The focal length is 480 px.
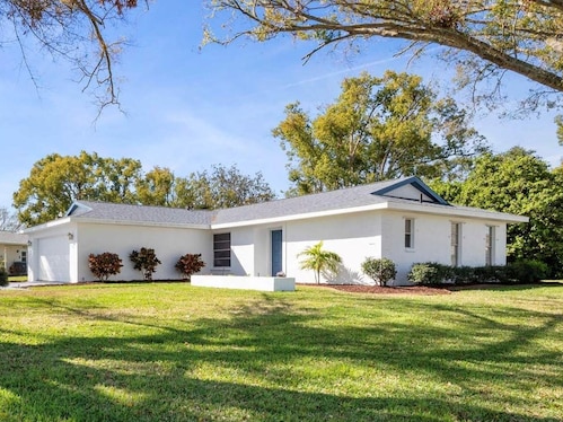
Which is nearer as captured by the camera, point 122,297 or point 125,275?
point 122,297

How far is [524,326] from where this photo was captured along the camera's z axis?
7970 millimetres

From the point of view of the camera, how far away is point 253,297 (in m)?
11.7

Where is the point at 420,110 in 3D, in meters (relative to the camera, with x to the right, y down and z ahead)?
(9.48, -6.91, 33.32)

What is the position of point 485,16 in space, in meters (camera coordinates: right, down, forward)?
(3.84, -3.66, 9.20)

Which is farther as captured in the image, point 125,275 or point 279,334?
point 125,275

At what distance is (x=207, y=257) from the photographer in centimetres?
2279

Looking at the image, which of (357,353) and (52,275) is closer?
(357,353)

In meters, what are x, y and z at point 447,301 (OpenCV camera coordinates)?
(3.86, 2.12, 11.37)

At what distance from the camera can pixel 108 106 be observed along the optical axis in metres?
9.14

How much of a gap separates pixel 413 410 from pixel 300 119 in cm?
3359

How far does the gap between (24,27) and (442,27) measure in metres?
6.76

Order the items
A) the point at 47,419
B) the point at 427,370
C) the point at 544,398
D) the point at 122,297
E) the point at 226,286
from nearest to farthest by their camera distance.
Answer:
the point at 47,419
the point at 544,398
the point at 427,370
the point at 122,297
the point at 226,286

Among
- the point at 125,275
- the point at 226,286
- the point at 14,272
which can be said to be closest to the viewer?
the point at 226,286

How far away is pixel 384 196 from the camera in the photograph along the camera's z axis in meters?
17.5

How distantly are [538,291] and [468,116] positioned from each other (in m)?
7.30

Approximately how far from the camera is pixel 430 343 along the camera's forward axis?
646 cm

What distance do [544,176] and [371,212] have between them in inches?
514

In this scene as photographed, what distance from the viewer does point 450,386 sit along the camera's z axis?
14.9ft

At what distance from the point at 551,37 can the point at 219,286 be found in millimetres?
11017

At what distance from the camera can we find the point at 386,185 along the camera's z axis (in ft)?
59.5

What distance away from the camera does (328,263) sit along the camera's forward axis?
56.6 feet

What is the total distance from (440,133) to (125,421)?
962 cm
